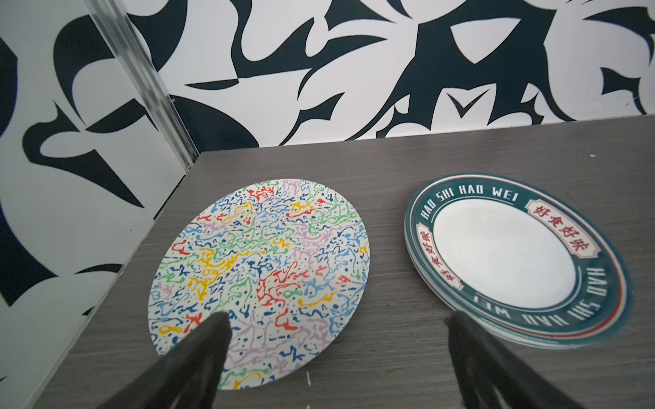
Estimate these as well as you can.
Q: my fingertips and the multicolour squiggle plate seen at (267, 259): how far apart?
A: It's 205 millimetres.
